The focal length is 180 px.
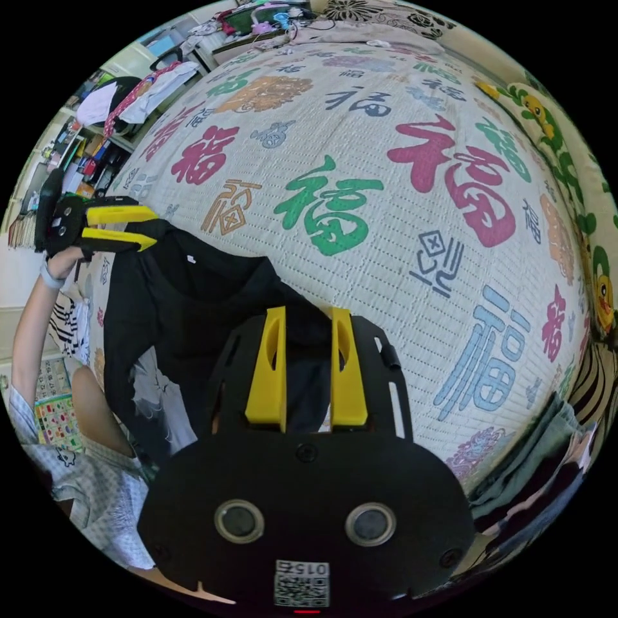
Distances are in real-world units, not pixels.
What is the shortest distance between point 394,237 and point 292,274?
0.357ft

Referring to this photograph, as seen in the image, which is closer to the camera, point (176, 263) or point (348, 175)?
point (348, 175)

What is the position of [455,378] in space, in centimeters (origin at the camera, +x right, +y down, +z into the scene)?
(16.1, 7.1, 15.4)

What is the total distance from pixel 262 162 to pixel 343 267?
0.175 m

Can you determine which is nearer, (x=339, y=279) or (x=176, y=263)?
(x=339, y=279)

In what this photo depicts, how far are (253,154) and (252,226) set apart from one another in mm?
117

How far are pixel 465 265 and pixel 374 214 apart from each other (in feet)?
0.371

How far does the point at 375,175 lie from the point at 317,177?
0.065 m

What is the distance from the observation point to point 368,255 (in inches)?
6.46

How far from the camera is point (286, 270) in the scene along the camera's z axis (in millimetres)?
177

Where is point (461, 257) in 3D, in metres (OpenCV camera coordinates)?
(0.161, -0.060, 0.147)

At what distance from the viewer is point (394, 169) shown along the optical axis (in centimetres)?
15.3

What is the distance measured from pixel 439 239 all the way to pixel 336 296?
12.7cm

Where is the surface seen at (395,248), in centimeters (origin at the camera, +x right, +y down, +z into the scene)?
(8.4, -6.4, 15.9)

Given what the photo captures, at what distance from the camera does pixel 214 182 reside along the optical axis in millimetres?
192

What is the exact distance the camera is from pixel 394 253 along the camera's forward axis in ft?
0.524

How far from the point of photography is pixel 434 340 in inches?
6.18

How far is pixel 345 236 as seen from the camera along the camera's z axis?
0.166 m

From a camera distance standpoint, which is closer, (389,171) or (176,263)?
(389,171)

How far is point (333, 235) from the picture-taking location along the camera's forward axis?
167 mm

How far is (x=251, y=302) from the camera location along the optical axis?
18.0 cm
